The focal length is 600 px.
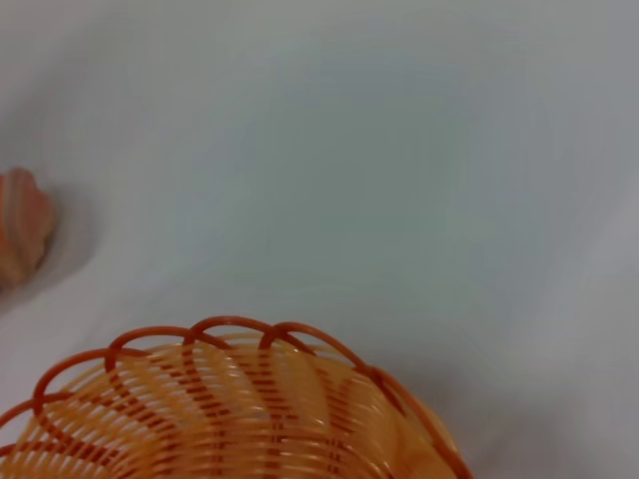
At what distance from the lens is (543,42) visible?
289mm

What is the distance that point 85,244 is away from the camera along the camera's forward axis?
0.313m

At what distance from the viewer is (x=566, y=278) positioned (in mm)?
236

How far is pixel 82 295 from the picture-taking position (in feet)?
0.979

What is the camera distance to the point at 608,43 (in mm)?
279

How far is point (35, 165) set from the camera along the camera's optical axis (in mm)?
351

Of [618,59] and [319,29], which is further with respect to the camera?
[319,29]

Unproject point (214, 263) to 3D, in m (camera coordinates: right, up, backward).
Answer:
(-0.053, -0.011, -0.285)

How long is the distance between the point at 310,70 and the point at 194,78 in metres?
0.070

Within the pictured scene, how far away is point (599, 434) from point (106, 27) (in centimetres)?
35.9

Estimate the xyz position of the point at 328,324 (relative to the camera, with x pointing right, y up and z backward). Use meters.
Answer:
(0.001, -0.035, -0.254)

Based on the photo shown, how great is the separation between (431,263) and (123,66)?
0.233 m

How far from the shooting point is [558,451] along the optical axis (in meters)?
0.210

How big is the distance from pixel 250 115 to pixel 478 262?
0.485ft

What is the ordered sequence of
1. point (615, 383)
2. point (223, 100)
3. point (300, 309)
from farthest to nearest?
1. point (223, 100)
2. point (300, 309)
3. point (615, 383)

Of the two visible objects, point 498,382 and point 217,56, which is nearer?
point 498,382

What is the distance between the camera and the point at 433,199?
267 millimetres

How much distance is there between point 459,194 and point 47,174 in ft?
0.757

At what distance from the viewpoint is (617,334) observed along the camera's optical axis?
0.222 m

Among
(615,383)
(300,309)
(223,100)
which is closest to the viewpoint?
(615,383)

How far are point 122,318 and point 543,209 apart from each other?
0.640 ft

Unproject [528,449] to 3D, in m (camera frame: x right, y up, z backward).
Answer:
(0.070, -0.073, -0.212)

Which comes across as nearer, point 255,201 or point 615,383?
point 615,383
